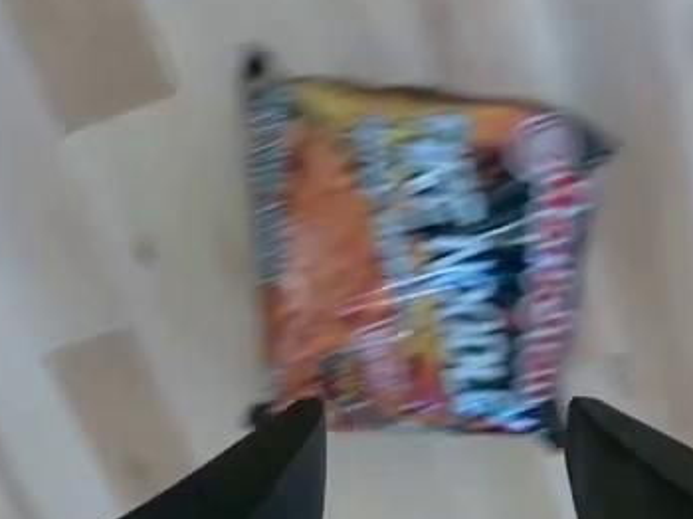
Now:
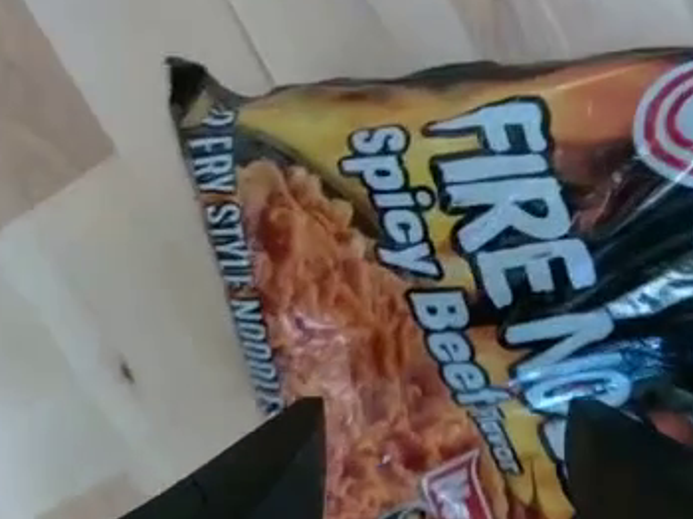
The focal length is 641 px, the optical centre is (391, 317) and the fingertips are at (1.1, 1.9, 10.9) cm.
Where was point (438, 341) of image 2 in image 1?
[381, 243]
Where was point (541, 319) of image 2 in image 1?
[446, 237]
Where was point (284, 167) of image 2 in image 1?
[313, 127]
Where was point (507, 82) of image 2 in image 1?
[449, 102]
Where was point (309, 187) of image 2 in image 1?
[325, 141]
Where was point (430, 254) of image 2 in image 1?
[387, 192]
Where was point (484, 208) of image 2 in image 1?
[421, 172]
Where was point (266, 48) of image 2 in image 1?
[302, 35]
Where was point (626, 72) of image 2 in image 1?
[510, 111]
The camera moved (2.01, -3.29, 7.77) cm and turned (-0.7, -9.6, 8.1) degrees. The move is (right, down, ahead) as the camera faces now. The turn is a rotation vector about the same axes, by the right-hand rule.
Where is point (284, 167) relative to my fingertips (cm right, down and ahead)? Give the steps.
Same point in image 1: (313, 127)
Lens distortion: small
Corrected for the turn = (313, 127) rotated by (0.7, 9.6, -8.1) degrees = (394, 126)
Shift in x = 394 − 284 = 110 px
Pixels from centre = 394 − 391 = 3 px
Depth = (focal length × move right − pixels from centre × move ahead) / shift = (641 × 2.01 − 3 × 7.77) / 110 = (1288.41 − 23.31) / 110 = 1265.1 / 110 = 11.5 cm
Right of the camera = (x − centre x) × depth / focal length = (284 − 391) × 11.5 / 641 = -1.9 cm
Down from the camera = (y − centre y) × depth / focal length = (167 − 317) × 11.5 / 641 = -2.7 cm
Offset = (right, down, depth) − fingertips = (-1.9, -2.7, 11.5) − (1.1, 1.9, 10.9) = (-3.0, -4.6, 0.6) cm
Between the fingers? no
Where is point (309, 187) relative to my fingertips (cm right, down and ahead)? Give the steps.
Same point in image 1: (325, 141)
Lens distortion: small
Corrected for the turn = (325, 141) rotated by (0.7, 9.6, -8.1) degrees = (408, 137)
Shift in x = 408 − 309 = 99 px
Pixels from centre = 408 − 391 = 17 px
Depth = (focal length × move right − pixels from centre × move ahead) / shift = (641 × 2.01 − 17 × 7.77) / 99 = (1288.41 − 132.09) / 99 = 1156.32 / 99 = 11.7 cm
Right of the camera = (x − centre x) × depth / focal length = (309 − 391) × 11.7 / 641 = -1.5 cm
Down from the camera = (y − centre y) × depth / focal length = (187 − 317) × 11.7 / 641 = -2.4 cm
Offset = (right, down, depth) − fingertips = (-1.5, -2.4, 11.7) − (1.1, 1.9, 10.9) = (-2.6, -4.3, 0.8) cm
Between the fingers? no
